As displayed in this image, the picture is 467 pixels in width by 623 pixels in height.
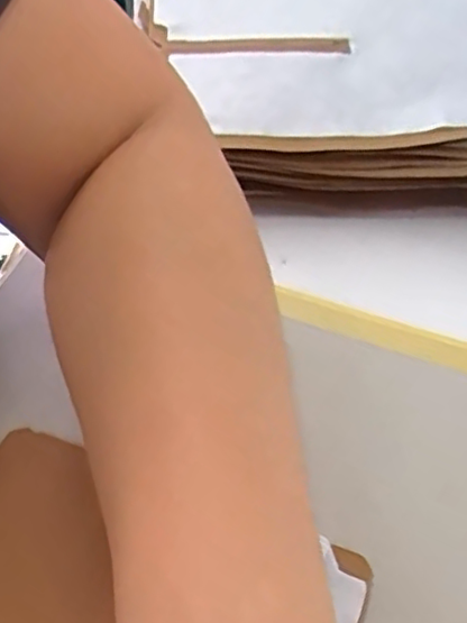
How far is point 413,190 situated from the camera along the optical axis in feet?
1.090

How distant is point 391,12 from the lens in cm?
38.9

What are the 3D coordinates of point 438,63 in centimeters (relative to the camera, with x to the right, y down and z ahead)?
(9.4, -11.6, 35.2)

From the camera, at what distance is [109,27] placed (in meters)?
0.227

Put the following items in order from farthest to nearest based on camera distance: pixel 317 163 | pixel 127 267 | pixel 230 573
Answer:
pixel 317 163
pixel 127 267
pixel 230 573

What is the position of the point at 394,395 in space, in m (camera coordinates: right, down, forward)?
(0.060, 0.033, 0.274)

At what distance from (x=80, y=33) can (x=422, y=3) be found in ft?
0.783

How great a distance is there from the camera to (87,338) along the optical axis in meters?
0.205

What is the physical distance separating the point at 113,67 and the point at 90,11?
22 mm

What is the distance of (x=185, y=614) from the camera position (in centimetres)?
13.9

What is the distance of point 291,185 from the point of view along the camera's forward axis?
32.9 cm

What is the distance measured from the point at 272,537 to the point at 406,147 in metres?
0.218

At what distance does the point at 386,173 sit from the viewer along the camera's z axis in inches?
12.92

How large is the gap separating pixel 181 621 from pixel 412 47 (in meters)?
0.313

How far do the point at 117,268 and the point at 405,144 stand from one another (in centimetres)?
17.4

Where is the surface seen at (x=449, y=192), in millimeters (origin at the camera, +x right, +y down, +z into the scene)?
(96, -53, 335)

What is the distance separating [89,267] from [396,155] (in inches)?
6.75

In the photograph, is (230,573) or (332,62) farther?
(332,62)

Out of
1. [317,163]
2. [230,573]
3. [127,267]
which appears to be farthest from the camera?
[317,163]

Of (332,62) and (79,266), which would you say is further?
(332,62)

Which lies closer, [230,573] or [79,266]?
[230,573]

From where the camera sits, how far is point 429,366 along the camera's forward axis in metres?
0.286

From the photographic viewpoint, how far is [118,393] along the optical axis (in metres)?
0.181
